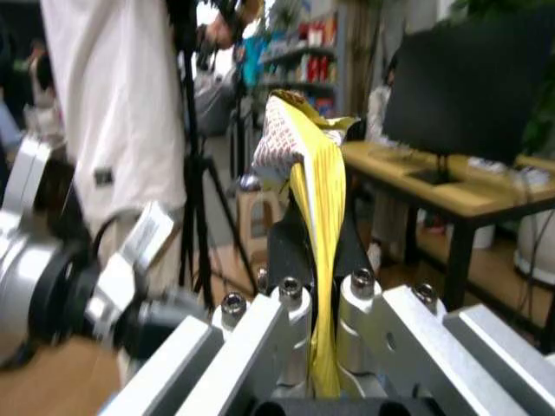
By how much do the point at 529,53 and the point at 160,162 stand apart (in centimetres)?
109.3

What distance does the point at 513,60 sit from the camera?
0.889 meters

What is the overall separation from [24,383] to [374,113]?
2.302 m

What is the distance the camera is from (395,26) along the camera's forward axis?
327.6 cm

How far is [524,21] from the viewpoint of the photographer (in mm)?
873

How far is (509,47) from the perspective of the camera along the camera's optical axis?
0.904 meters

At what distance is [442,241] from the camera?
2.528m

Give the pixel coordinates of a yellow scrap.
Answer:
(316, 208)

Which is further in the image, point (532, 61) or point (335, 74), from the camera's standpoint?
point (335, 74)

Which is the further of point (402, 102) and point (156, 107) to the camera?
point (402, 102)

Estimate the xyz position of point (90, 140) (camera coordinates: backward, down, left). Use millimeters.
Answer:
(-646, -121, 433)

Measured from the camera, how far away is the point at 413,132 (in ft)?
4.089

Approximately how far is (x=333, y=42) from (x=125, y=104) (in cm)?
239.5

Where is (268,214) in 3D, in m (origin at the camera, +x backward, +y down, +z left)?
(-2.381, 0.025, 0.073)

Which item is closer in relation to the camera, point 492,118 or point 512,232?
point 492,118

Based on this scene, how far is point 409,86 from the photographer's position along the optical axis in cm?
127.2

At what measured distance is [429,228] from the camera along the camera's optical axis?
2705 mm

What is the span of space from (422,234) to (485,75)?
1861 mm
